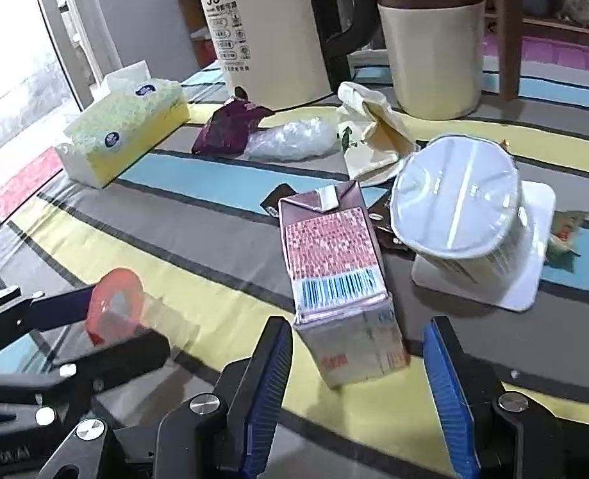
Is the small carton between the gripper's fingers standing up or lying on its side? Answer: The carton is standing upright.
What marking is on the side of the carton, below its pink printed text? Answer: There is a barcode of dark vertical lines on a white background.
Now find how far the point at [147, 359] is from the strawberry milk carton at [341, 284]. Use a full sentence. Answer: The Euclidean distance from the strawberry milk carton at [341, 284] to the point at [147, 359] measures 91 mm.
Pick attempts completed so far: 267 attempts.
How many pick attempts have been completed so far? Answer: 267 pick attempts have been completed so far.
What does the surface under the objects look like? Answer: It is a flat surface with yellow, blue and grey stripes separated by dark lines.
Which of the two, the point at [20, 222] or the white instant-noodle cup at [457, 210], is further from the camera? Use a full sentence. Answer: Ranking the point at [20, 222] and the white instant-noodle cup at [457, 210] by depth, the farther comes out as the point at [20, 222].
The strawberry milk carton at [341, 284] is how far from the camera? Use a full sentence. Answer: As far as I can tell, the strawberry milk carton at [341, 284] is 134 mm from the camera.
